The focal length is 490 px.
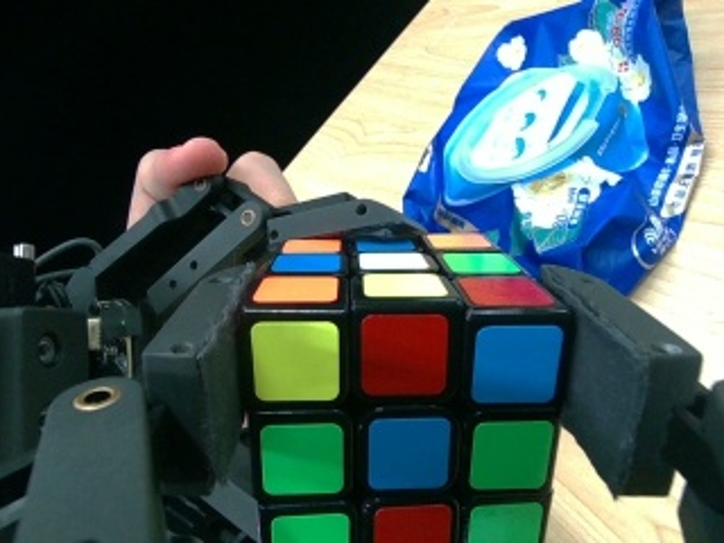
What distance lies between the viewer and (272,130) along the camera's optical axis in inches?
42.63

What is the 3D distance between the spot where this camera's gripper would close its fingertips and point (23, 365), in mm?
92

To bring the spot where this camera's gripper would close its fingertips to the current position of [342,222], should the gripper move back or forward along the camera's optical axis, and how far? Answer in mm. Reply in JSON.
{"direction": "forward", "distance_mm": 30}

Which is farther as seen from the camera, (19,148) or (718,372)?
(19,148)

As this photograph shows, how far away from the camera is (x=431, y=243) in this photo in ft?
0.380

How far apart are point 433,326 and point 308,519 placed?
0.041 m

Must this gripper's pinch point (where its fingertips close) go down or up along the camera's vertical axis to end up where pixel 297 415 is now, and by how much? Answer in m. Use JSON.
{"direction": "down", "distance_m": 0.017}

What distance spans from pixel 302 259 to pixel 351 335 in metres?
0.028

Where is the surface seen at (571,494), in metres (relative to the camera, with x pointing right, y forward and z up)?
(0.083, 0.196, -0.089)

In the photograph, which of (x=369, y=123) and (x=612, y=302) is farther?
(x=369, y=123)

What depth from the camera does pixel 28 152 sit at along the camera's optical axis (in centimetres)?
87.1

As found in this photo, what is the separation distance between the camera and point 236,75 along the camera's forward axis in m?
1.018

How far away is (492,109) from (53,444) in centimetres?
28.3

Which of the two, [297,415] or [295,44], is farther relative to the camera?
[295,44]

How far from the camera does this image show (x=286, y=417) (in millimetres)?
80

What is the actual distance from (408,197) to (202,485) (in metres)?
0.257

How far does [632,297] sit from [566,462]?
8.0 centimetres

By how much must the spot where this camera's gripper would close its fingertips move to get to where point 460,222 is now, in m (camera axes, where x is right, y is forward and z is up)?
(0.049, 0.173, 0.035)

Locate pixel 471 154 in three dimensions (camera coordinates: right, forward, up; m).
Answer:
(0.061, 0.276, 0.065)

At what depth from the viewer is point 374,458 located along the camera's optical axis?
8.3 centimetres

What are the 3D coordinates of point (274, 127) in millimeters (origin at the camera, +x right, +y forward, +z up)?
(-193, 1084, 317)

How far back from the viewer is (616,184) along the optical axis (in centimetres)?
22.5

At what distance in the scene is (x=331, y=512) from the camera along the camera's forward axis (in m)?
0.086

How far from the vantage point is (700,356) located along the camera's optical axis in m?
0.066

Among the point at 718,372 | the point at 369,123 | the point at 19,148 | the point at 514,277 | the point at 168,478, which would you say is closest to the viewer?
the point at 168,478

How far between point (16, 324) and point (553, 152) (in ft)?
0.744

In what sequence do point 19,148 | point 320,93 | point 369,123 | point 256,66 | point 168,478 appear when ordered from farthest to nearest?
point 320,93 → point 256,66 → point 19,148 → point 369,123 → point 168,478
